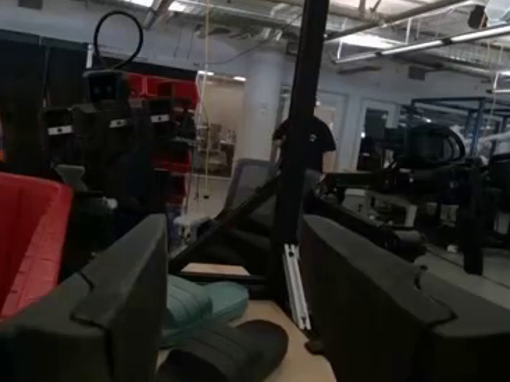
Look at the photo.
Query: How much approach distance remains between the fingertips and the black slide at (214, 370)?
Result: 284mm
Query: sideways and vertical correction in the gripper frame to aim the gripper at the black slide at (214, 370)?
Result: right 10mm, down 323mm
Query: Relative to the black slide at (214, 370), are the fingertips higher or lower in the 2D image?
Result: higher
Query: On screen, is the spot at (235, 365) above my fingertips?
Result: no
